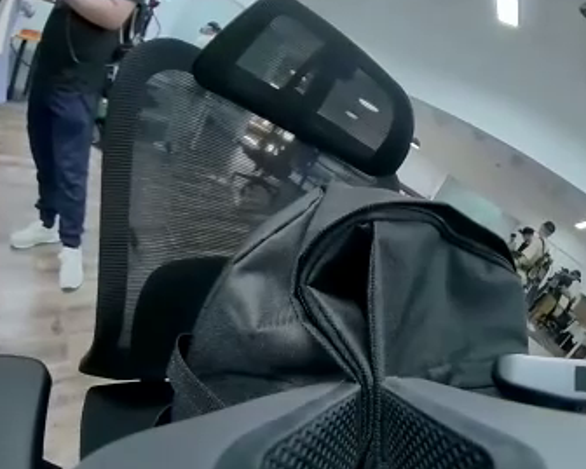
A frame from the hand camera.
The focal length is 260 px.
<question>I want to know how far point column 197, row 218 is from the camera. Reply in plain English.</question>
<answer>0.41 m.</answer>
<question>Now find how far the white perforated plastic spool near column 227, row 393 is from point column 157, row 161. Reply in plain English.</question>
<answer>I can't spot any white perforated plastic spool.</answer>
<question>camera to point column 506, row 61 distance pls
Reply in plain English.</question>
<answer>Roughly 2.18 m.</answer>
